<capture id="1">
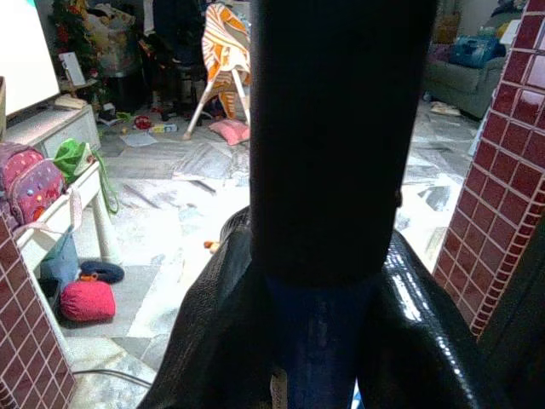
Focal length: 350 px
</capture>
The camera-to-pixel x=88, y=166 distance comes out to 40.4 in.
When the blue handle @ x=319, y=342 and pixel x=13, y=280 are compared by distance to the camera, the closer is the blue handle @ x=319, y=342.
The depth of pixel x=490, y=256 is 23.4 in.
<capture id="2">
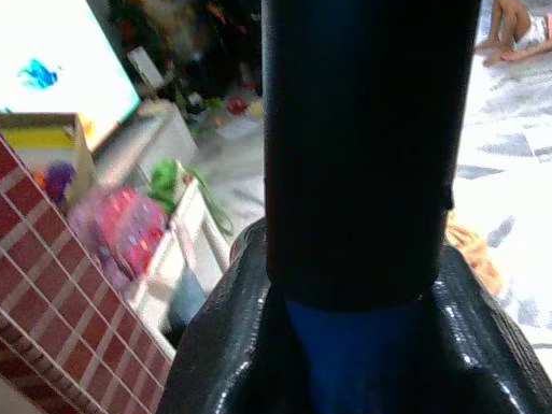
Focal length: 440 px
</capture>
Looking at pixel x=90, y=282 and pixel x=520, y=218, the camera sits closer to pixel x=90, y=282.
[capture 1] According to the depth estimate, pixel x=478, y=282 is 24.6 in from the camera.
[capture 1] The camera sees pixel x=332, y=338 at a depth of 2.6 in.
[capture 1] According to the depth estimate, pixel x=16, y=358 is 25.4 in from the camera.
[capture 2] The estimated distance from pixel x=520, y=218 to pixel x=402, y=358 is 49.7 in.
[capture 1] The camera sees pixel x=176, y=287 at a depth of 46.0 in.
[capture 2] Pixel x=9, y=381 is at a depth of 21.4 in.
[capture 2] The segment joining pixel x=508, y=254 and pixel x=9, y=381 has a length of 41.5 in.
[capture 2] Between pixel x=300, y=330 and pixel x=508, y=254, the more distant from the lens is pixel x=508, y=254.
